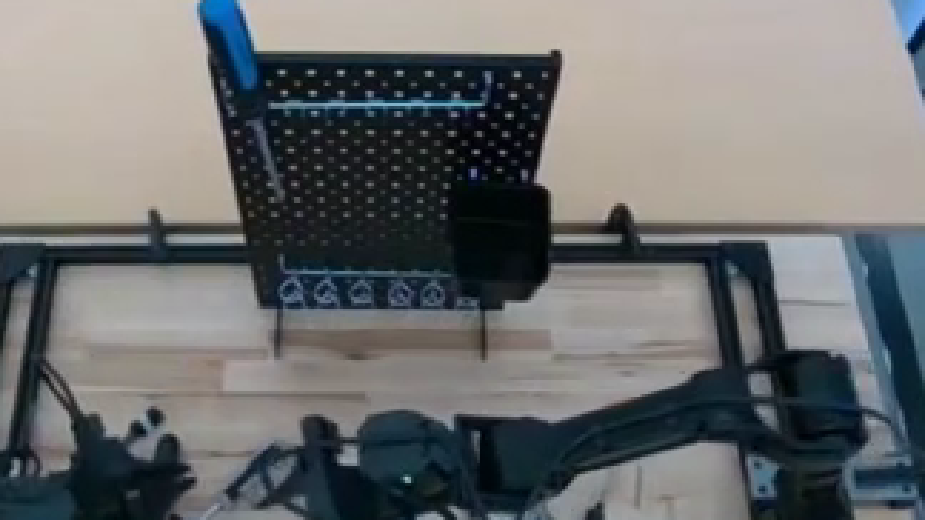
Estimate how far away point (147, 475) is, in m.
0.960
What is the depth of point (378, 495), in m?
0.819
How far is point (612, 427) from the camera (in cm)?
73.5
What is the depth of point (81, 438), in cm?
88.4
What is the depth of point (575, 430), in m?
0.756
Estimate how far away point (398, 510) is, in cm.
81.9
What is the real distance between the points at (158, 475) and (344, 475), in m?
0.264
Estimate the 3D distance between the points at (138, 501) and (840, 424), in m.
0.636
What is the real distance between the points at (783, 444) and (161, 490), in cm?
58.9
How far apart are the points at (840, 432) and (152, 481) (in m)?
0.656
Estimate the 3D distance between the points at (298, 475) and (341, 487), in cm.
8.2
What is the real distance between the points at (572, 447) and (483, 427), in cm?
8.6
